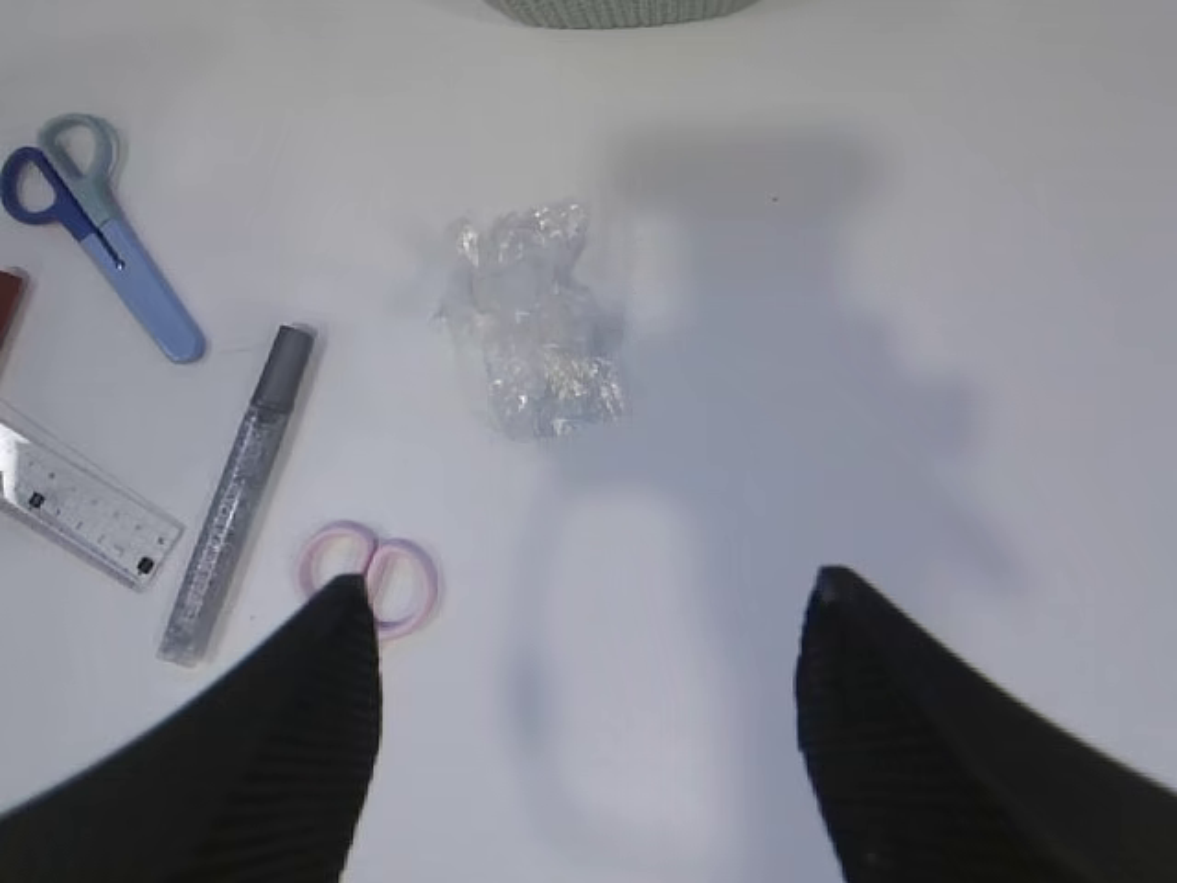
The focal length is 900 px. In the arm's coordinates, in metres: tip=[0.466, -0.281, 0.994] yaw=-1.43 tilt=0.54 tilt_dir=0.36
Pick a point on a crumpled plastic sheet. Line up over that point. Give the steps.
Crumpled plastic sheet: pixel (530, 322)
Where the gripper would land: (647, 533)
Error right in the image ≈ -0.044 m
Error up in the image ≈ 0.080 m
Image right, in the arm's axes = (cos(yaw), sin(yaw)) = (cos(-1.43), sin(-1.43)) = (0.140, -0.990)
Image up, in the arm's axes = (-sin(yaw), cos(yaw)) = (0.990, 0.140)
Move = error right × image right + error up × image up = -0.044 × (0.140, -0.990) + 0.080 × (0.990, 0.140) = (0.073, 0.055) m
Goal = tip + move = (0.466, -0.281) + (0.073, 0.055) = (0.539, -0.226) m
Length of the move = √(0.073² + 0.055²) = 0.091 m
Lined up to begin with (within 0.02 m)? 0.091 ≥ 0.02, so no
